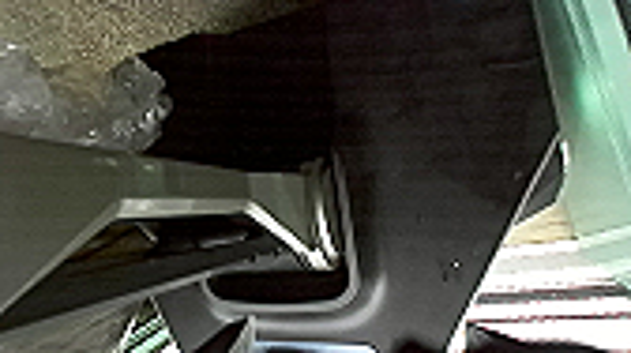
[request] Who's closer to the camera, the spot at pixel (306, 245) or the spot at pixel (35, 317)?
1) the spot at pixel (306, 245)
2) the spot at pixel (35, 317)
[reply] 2) the spot at pixel (35, 317)
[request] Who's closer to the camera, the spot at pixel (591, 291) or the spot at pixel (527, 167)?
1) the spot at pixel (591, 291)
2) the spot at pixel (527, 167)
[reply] 2) the spot at pixel (527, 167)
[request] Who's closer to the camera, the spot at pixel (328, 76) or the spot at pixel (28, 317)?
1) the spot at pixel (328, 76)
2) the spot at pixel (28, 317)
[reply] 2) the spot at pixel (28, 317)
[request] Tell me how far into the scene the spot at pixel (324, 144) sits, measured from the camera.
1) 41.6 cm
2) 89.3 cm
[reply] 1) 41.6 cm
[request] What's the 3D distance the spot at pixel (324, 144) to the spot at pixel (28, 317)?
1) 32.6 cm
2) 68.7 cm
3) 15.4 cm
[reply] 1) 32.6 cm
